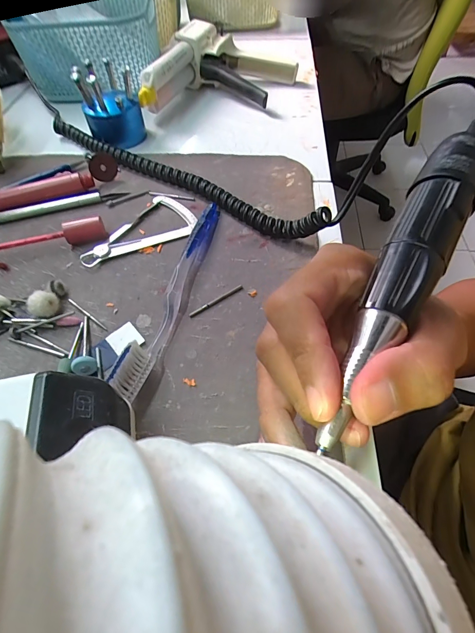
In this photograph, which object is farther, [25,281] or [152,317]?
[25,281]

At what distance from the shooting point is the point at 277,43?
56.2 cm

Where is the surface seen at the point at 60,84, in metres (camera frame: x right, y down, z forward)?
(-0.216, -0.284, 0.425)

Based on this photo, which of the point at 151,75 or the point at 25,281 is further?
the point at 151,75

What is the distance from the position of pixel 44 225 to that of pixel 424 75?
3.930 ft

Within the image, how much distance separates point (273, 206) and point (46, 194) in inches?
8.00

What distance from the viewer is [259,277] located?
0.847 feet

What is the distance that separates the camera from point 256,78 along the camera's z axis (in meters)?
0.449

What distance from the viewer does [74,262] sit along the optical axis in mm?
273

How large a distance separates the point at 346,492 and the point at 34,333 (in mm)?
235

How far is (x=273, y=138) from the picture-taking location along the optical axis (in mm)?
385

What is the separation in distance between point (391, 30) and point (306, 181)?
0.921 m

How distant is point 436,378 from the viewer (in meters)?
0.110

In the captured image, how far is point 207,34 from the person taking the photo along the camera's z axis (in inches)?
16.80

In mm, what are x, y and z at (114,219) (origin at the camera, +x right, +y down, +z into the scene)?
(-108, -85, 305)

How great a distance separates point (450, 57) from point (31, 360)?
2.308 meters

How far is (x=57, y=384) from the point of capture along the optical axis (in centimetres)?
14.2

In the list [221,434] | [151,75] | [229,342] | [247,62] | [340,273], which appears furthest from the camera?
[247,62]

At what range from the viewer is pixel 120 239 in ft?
0.934

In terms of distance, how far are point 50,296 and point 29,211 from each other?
0.387 feet

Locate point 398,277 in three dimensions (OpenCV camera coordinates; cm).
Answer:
(6.1, -1.5, 13.3)

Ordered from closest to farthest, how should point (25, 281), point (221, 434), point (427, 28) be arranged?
point (221, 434) → point (25, 281) → point (427, 28)

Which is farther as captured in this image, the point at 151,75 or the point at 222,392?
the point at 151,75
